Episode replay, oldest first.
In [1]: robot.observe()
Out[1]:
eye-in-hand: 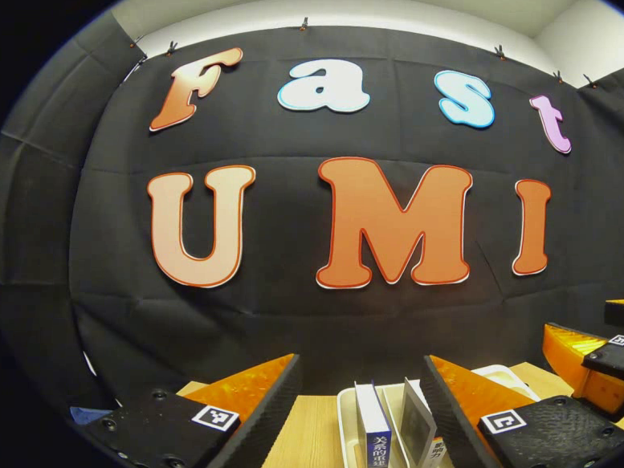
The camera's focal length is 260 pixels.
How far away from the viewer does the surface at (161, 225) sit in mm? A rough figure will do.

around 621 mm

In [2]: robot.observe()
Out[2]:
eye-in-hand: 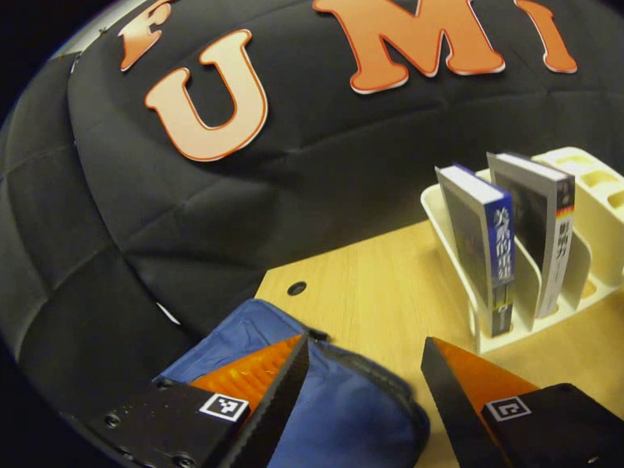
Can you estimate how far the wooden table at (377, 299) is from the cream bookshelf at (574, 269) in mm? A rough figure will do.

around 379 mm

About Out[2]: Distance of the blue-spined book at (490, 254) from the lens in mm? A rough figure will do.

around 215 mm

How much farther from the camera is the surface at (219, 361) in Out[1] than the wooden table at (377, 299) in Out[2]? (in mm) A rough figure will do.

140 mm

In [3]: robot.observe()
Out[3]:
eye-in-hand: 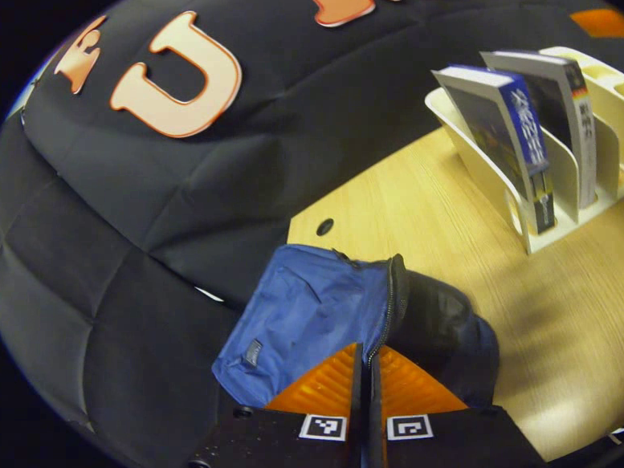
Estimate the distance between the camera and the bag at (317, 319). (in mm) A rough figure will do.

around 342 mm

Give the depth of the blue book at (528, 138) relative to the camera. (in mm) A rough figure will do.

around 161 mm

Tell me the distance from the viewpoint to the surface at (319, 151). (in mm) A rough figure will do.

around 629 mm

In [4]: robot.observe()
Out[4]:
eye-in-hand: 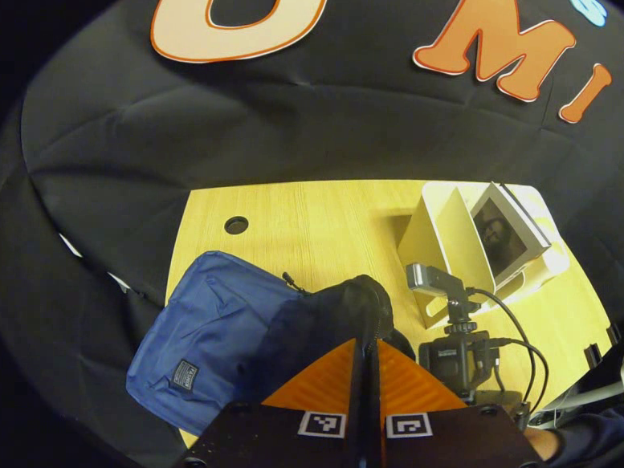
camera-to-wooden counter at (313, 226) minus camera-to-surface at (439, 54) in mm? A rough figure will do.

around 298 mm

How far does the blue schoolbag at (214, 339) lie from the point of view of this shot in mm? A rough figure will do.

around 318 mm

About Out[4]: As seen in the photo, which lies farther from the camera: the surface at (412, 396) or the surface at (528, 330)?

the surface at (528, 330)

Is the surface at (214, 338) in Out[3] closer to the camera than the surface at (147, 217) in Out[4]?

no

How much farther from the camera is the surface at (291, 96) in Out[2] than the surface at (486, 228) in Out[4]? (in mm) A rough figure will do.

67 mm

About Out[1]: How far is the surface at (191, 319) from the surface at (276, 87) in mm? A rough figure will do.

around 747 mm

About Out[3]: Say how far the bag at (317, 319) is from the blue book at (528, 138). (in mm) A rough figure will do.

around 357 mm

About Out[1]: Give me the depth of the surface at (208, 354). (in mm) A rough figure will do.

around 642 mm

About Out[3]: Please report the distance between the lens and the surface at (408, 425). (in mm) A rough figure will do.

around 56 mm

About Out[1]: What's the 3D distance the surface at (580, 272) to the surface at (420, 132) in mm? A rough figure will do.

around 776 mm

